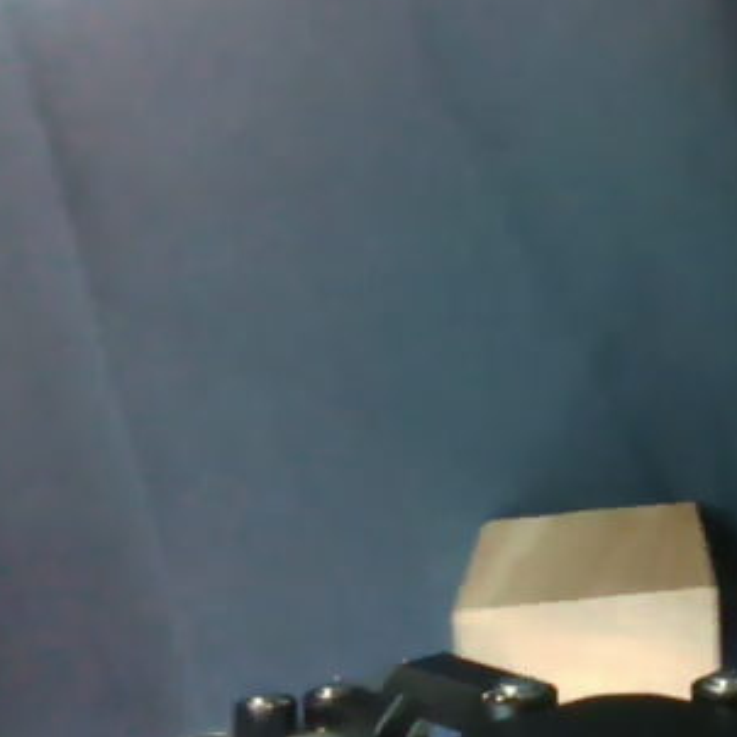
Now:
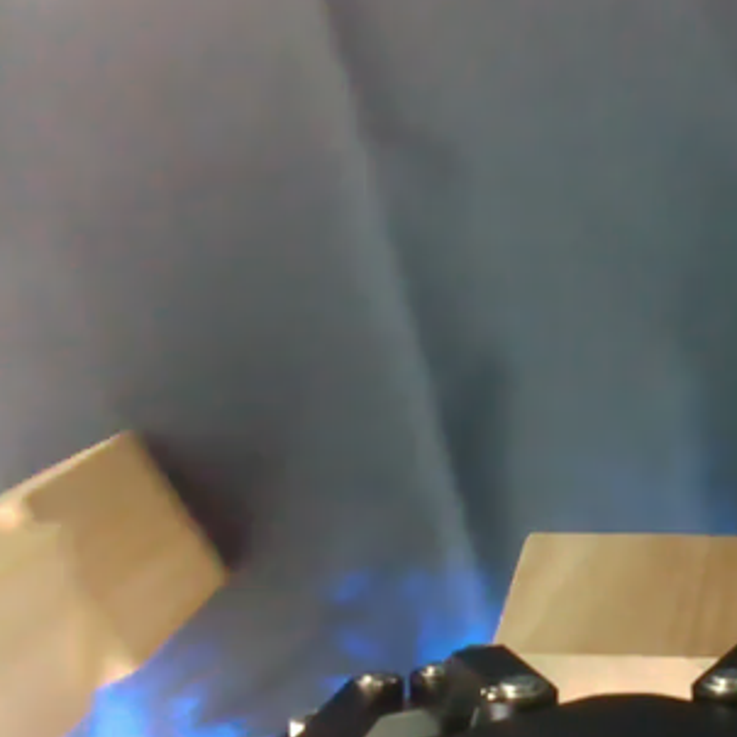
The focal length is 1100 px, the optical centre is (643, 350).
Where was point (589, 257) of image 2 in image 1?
[366, 425]
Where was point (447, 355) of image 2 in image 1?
[207, 536]
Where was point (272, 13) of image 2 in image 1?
[0, 168]
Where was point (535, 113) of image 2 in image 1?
[303, 274]
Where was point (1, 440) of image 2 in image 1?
out of view
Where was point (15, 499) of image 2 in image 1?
out of view
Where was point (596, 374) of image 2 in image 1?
[377, 551]
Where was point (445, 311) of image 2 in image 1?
[204, 488]
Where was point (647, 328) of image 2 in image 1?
[432, 499]
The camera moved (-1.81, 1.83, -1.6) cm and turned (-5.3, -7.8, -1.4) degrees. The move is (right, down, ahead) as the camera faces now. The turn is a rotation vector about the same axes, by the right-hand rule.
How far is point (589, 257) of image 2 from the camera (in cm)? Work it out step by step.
Same point in image 1: (366, 425)
Lens distortion: small
Corrected for the turn = (366, 425) rotated by (5.3, 7.8, 1.4) degrees = (521, 318)
Parallax in x = 521 - 589 = -68 px
Pixels from centre = 521 - 643 = -122 px
Depth = (focal length × move right - pixels from centre × move ahead) / parallax = (1100 × (-1.81) - (-122) × (-1.6)) / (-68) = (-1991 - 195.2) / (-68) = -2186.2 / (-68) = 32.1 cm
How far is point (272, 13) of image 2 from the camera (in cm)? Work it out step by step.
Same point in image 1: (0, 168)
Lens distortion: small
Corrected for the turn = (0, 168) rotated by (5.3, 7.8, 1.4) degrees = (183, 64)
Parallax in x = 183 - 272 = -89 px
Pixels from centre = 183 - 643 = -460 px
Depth = (focal length × move right - pixels from centre × move ahead) / parallax = (1100 × (-1.81) - (-460) × (-1.6)) / (-89) = (-1991 - 736) / (-89) = -2727 / (-89) = 30.6 cm
